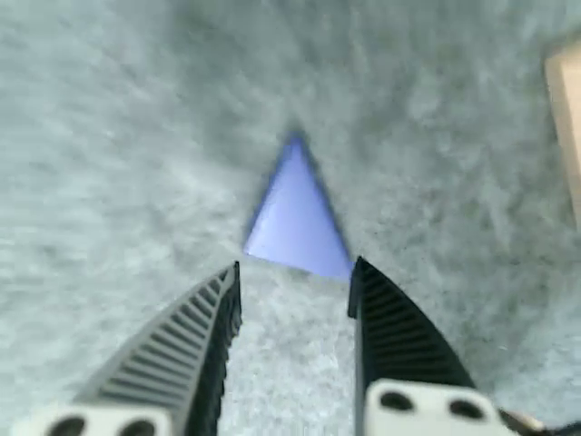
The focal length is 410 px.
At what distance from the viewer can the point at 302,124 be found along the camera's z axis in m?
0.14

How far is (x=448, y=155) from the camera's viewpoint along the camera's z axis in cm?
14.5

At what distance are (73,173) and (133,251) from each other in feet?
0.12

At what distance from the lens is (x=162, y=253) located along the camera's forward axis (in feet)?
0.51

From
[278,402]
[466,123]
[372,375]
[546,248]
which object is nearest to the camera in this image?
[372,375]

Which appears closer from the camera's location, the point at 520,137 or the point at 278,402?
the point at 520,137

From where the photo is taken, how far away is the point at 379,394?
0.243 ft

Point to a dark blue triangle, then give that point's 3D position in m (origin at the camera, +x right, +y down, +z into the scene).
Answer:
(295,213), at (0.005, 0.000, 0.149)

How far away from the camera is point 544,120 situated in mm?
142

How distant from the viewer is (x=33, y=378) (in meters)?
0.19

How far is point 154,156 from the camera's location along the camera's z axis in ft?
0.45

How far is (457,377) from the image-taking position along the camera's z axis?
82 millimetres

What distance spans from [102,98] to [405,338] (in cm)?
10.9

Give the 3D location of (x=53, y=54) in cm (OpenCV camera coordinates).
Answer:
(-6.6, -4.6, 12.0)

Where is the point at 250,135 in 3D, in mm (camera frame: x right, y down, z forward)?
(-10, -25, 135)

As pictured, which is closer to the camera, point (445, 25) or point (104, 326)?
point (445, 25)

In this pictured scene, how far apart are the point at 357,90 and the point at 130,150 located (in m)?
0.08

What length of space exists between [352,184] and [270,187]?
0.03 m
